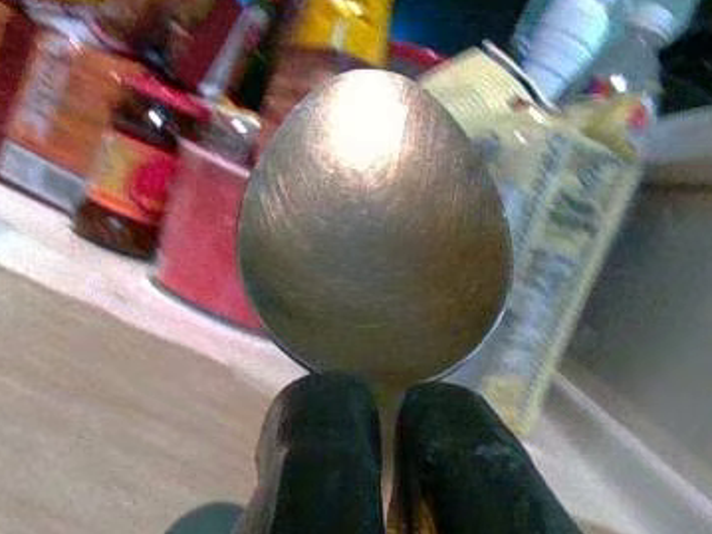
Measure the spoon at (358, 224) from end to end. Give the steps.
Actual size ≈ 4.7 cm
Opposite edges: (279, 128), (467, 354)
Size in the image = √((467 - 279)² + (354 - 128)²) = 294 px
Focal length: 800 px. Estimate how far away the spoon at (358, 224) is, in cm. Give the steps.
Depth = focal length · actual size / size in the image = 800 · 4.7 / 294 = 12.8 cm
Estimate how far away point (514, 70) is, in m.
0.542
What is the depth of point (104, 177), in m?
0.509
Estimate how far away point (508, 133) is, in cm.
46.2
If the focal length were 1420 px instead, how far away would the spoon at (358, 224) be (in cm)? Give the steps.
Depth = focal length · actual size / size in the image = 1420 · 4.7 / 294 = 22.7 cm
